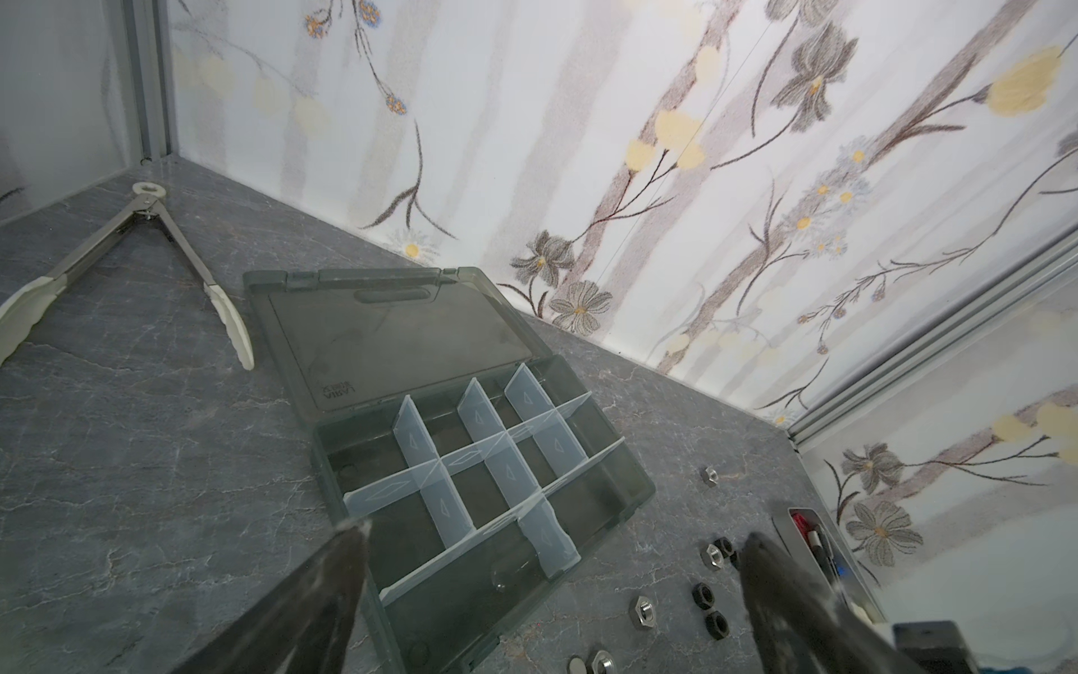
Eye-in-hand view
Which appears later when sweeping across the photo from right to left, the lid at [368, 333] or the black screw at [702, 593]?
The lid.

If the photo were a map with north at the top, would the lid at [368, 333] be north of the black screw at [702, 593]?
Yes.

If the image is rotated 180 degrees, which side of the black screw at [702, 593] does the lid at [368, 333] end up on: right or left?
Right.

A curtain is lowered over the photo from its top edge. Which of the lid at [368, 333] or the black screw at [702, 593] gets covered first?
The lid.

